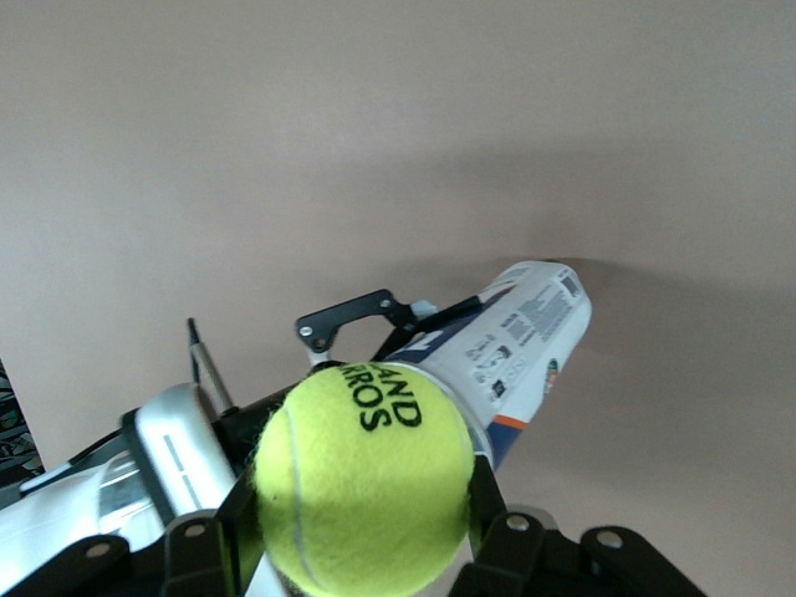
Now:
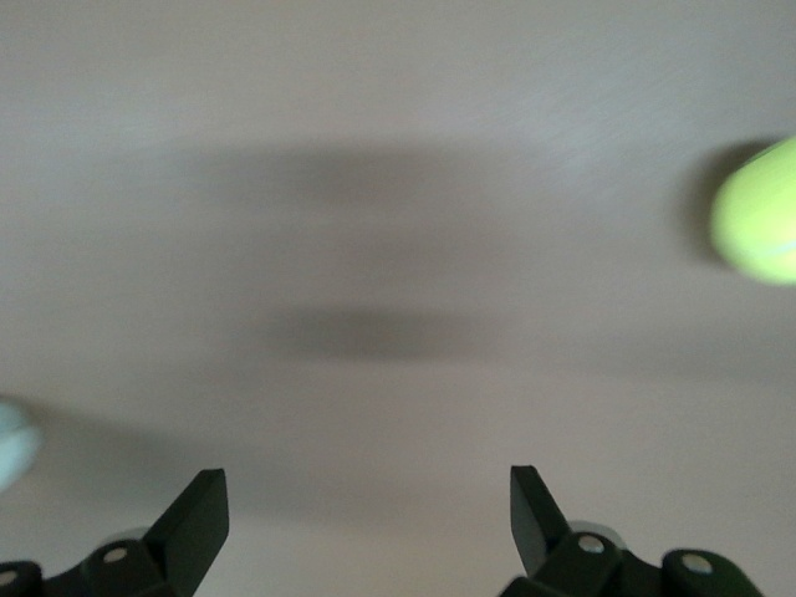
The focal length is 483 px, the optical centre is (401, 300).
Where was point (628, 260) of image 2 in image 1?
out of view
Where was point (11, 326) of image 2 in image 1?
[591, 185]
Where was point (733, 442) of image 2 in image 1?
out of view
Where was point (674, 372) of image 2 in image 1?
out of view
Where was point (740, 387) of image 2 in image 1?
out of view
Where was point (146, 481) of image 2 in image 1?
[713, 363]
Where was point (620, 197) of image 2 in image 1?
out of view
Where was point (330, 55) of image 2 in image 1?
out of view
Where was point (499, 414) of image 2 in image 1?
out of view
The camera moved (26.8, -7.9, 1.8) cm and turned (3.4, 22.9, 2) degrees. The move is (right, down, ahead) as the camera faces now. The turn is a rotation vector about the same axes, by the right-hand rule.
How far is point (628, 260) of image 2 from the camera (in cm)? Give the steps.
Match in image 1: out of view, so can't triangulate
Depth by eye ≈ 26.8 cm
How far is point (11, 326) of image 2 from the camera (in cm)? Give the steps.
Match in image 1: (591, 185)
Lens distortion: small
Corrected for the turn = (591, 185) rotated by (-3.4, -22.9, -2) degrees = (385, 219)
Parallax in x = 385 − 11 = 374 px
Pixels from centre = 385 − 401 = -16 px
Depth = (focal length × move right − pixels from centre × move ahead) ÷ parallax = (483 × 26.8 − (-16) × 1.8) ÷ 374 = (12944.4 − (-28.8)) ÷ 374 = 12973.2 ÷ 374 = 34.7 cm
